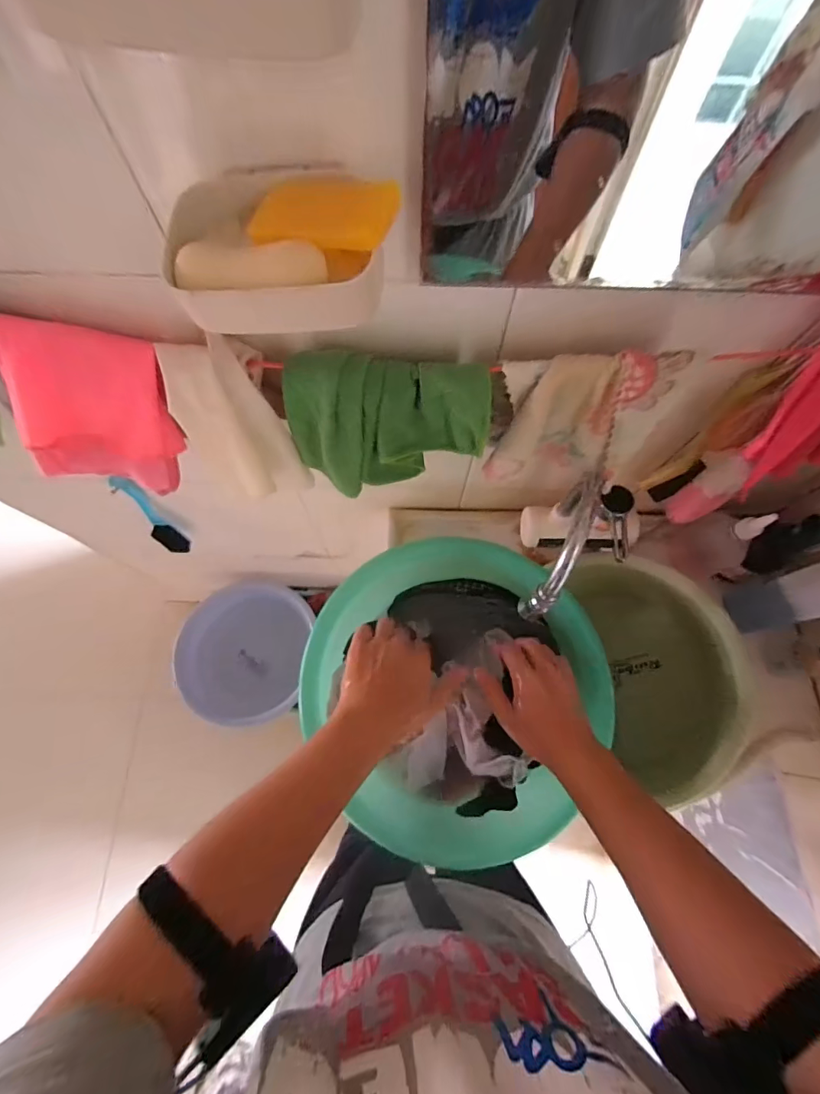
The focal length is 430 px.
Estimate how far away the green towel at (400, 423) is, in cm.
39.6
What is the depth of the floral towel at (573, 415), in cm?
40.1
